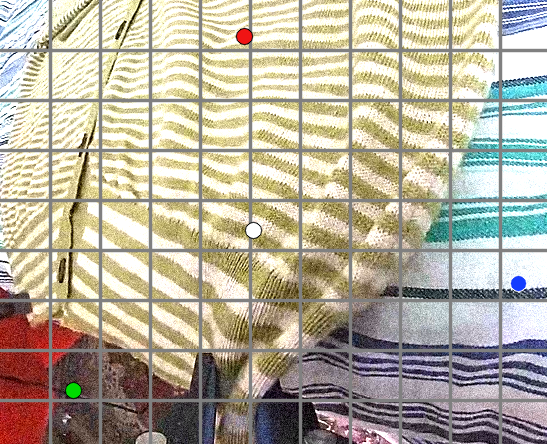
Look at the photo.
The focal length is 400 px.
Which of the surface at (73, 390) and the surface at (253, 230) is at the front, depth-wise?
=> surface at (253, 230)
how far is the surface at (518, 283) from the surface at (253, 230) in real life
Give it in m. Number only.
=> 0.079
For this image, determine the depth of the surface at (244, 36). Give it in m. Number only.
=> 0.156
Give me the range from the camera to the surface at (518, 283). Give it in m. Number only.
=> 0.075
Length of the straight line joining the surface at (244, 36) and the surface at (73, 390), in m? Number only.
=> 1.290
